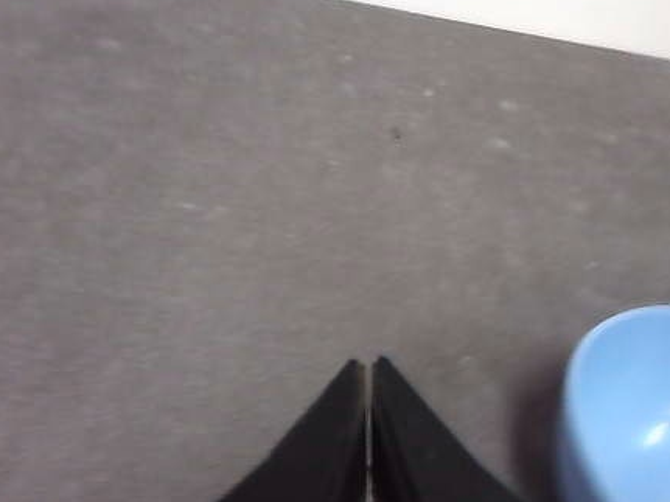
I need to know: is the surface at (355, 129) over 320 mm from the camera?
yes
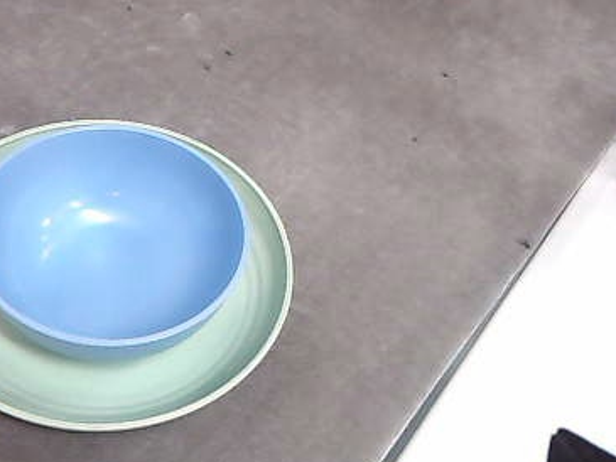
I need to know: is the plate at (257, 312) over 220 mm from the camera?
yes
